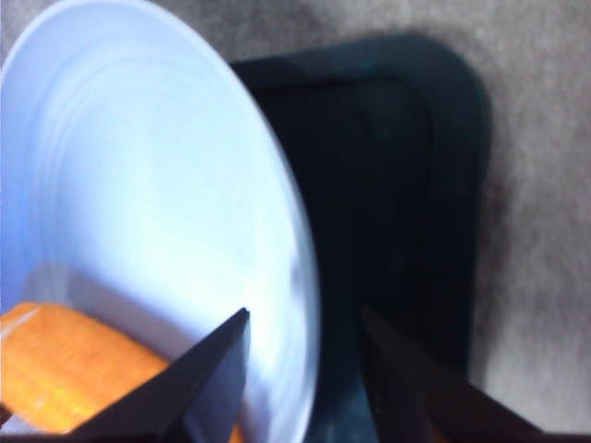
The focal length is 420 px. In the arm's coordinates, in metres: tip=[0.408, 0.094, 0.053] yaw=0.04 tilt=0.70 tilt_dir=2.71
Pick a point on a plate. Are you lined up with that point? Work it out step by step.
Plate: pixel (139, 185)
Spot straight below the gripper: (317, 315)
Offset right in the image ≈ -0.084 m
Offset up in the image ≈ 0.039 m
Image right, in the arm's axes = (cos(yaw), sin(yaw)) = (cos(0.04), sin(0.04)) = (0.999, 0.040)
Image up, in the arm's axes = (-sin(yaw), cos(yaw)) = (-0.040, 0.999)
Move = offset right × image right + offset up × image up = -0.084 × (0.999, 0.040) + 0.039 × (-0.040, 0.999) = (-0.085, 0.036) m
Target = tip + move = (0.408, 0.094) + (-0.085, 0.036) = (0.323, 0.130) m
Distance to move = √((-0.085)² + 0.036²) = 0.092 m
Lined up (within 0.02 m)? 0.092 ≥ 0.02, so no
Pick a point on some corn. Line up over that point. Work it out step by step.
Corn: pixel (55, 370)
Spot straight below the gripper: (317, 315)
Offset right in the image ≈ -0.102 m
Offset up in the image ≈ -0.034 m
Image right, in the arm's axes = (cos(yaw), sin(yaw)) = (cos(0.04), sin(0.04)) = (0.999, 0.040)
Image up, in the arm's axes = (-sin(yaw), cos(yaw)) = (-0.040, 0.999)
Move = offset right × image right + offset up × image up = -0.102 × (0.999, 0.040) + (-0.034) × (-0.040, 0.999) = (-0.101, -0.038) m
Target = tip + move = (0.408, 0.094) + (-0.101, -0.038) = (0.307, 0.056) m
Distance to move = √((-0.101)² + (-0.038)²) = 0.108 m
Lined up before the move (within 0.02 m)? 0.108 ≥ 0.02, so no
